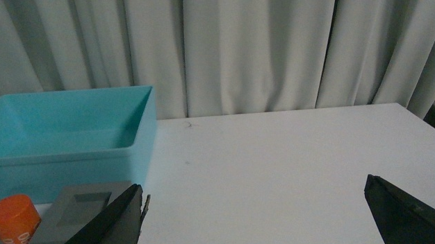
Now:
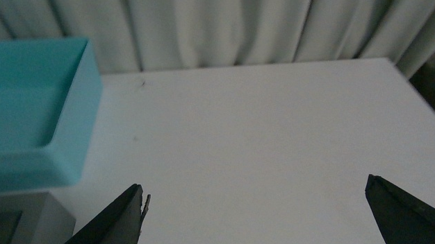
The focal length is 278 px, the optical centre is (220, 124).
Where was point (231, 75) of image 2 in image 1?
[263, 119]
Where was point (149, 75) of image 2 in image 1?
[195, 119]
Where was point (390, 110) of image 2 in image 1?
[410, 141]
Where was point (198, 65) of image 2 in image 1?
[235, 112]
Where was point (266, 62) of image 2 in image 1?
[292, 108]
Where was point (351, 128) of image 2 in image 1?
[376, 154]
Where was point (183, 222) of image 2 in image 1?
[235, 223]
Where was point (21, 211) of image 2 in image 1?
[110, 192]
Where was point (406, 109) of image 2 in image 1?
[424, 140]
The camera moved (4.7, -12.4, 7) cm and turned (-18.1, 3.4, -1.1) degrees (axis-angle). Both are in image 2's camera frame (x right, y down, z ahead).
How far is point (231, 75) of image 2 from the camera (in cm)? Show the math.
Same point in image 1: (263, 119)
Lens distortion: small
With the camera's turn undone = (263, 119) rotated by (18.1, -3.4, 1.1) degrees = (249, 29)
Shift in y = 29 - 75 = -46 px
Pixels from centre = 29 - 124 = -95 px
Depth = (focal length * move down - pixels from centre * move ahead) / shift = (278 * (-12.4) - (-95) * 7) / (-46) = (-3447.2 - (-665)) / (-46) = -2782.2 / (-46) = 60.5 cm
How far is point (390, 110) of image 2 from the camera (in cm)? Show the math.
Same point in image 1: (410, 141)
Lens distortion: small
With the camera's turn undone = (410, 141) rotated by (18.1, -3.4, 1.1) degrees = (392, 56)
Shift in y = 56 - 110 = -54 px
Pixels from centre = 56 - 124 = -68 px
Depth = (focal length * move down - pixels from centre * move ahead) / shift = (278 * (-12.4) - (-68) * 7) / (-54) = (-3447.2 - (-476)) / (-54) = -2971.2 / (-54) = 55.0 cm
